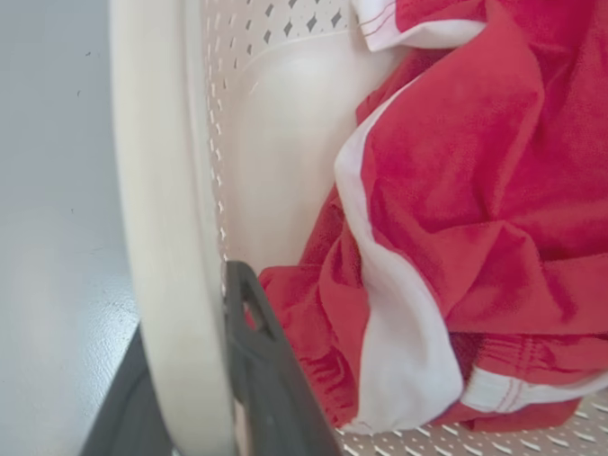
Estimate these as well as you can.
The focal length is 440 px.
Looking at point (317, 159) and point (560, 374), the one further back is point (317, 159).
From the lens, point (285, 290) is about 0.20 meters away.
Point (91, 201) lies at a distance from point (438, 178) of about 0.26 meters.
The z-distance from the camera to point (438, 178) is 0.19 meters.
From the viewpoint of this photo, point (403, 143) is 0.18 meters away.
